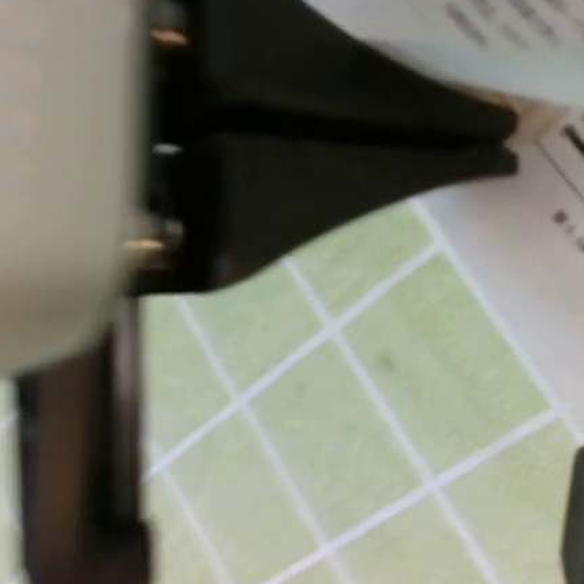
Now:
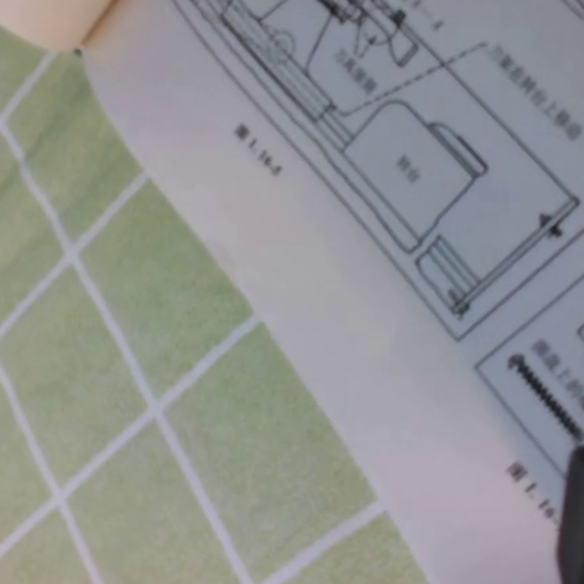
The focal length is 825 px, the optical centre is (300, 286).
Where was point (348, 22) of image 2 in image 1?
out of view
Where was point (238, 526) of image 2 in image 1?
[321, 280]
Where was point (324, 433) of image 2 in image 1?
hidden
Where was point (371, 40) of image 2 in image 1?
out of view
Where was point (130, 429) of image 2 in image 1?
hidden
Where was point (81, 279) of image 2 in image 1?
hidden
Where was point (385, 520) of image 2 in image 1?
[437, 264]
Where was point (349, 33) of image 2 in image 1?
out of view
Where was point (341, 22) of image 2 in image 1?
out of view
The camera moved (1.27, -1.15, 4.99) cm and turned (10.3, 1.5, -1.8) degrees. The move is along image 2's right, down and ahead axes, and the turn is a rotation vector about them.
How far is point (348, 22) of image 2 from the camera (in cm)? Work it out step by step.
Same point in image 1: out of view, so can't triangulate
Depth by eye: about 15.0 cm
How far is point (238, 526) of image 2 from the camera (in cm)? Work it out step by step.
Same point in image 1: (321, 280)
Lens distortion: small
Without the rotation = (321, 280) rotated by (-10.3, -1.5, 1.8) degrees = (297, 430)
Parallax in y = 430 - 526 = -96 px
Pixels from centre = 430 - 286 = 144 px
Depth = (focal length * move down - pixels from centre * move ahead) / parallax = (825 * (-1.15) - 144 * 4.99) / (-96) = (-948.75 - 718.56) / (-96) = -1667.31 / (-96) = 17.4 cm
